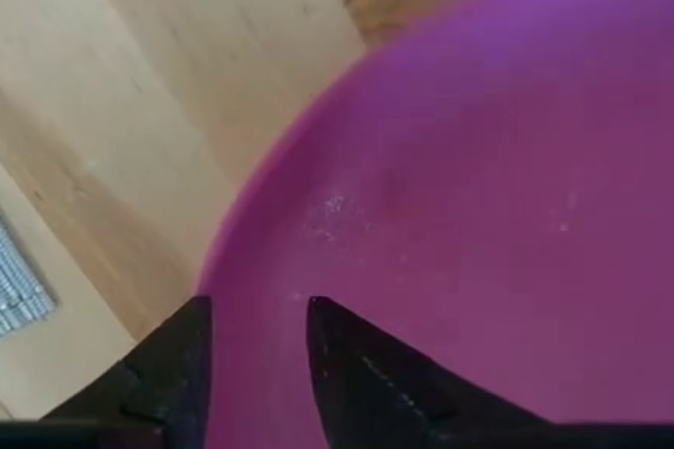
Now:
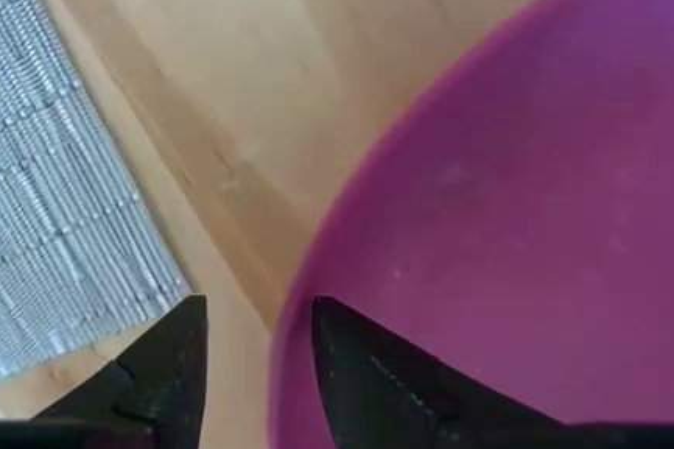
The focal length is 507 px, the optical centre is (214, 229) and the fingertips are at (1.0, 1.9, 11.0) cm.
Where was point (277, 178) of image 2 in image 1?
[121, 189]
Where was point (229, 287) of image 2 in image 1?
[90, 294]
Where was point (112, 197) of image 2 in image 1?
out of view
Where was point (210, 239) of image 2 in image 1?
[64, 248]
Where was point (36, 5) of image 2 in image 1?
out of view
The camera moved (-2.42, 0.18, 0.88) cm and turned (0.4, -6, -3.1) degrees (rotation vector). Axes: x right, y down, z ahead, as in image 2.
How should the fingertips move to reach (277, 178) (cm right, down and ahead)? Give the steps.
In image 1: (121, 189)
Lens distortion: small
Without the rotation = (121, 189) rotated by (-0.4, 6, 3.1) degrees = (177, 190)
Shift in x = 177 − 277 = -100 px
Pixels from centre = 177 − 214 = -37 px
Depth = (focal length × move right − pixels from centre × move ahead) / shift = (507 × (-2.42) − (-37) × 0.88) / (-100) = (-1226.94 − (-32.56)) / (-100) = -1194.38 / (-100) = 11.9 cm
Right of the camera = (x − centre x) × depth / focal length = (277 − 214) × 11.9 / 507 = 1.5 cm
Down from the camera = (y − centre y) × depth / focal length = (178 − 229) × 11.9 / 507 = -1.2 cm
Offset = (right, down, depth) − fingertips = (1.5, -1.2, 11.9) − (1.0, 1.9, 11.0) = (0.5, -3.1, 0.9) cm
Between the fingers? no
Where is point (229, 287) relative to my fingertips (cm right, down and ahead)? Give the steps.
In image 1: (90, 294)
Lens distortion: small
Without the rotation = (90, 294) rotated by (-0.4, 6, 3.1) degrees = (142, 291)
Shift in x = 142 − 229 = -87 px
Pixels from centre = 142 − 214 = -72 px
Depth = (focal length × move right − pixels from centre × move ahead) / shift = (507 × (-2.42) − (-72) × 0.88) / (-87) = (-1226.94 − (-63.36)) / (-87) = -1163.58 / (-87) = 13.4 cm
Right of the camera = (x − centre x) × depth / focal length = (229 − 214) × 13.4 / 507 = 0.4 cm
Down from the camera = (y − centre y) × depth / focal length = (287 − 229) × 13.4 / 507 = 1.5 cm
Offset = (right, down, depth) − fingertips = (0.4, 1.5, 13.4) − (1.0, 1.9, 11.0) = (-0.6, -0.4, 2.4) cm
Between the fingers? no
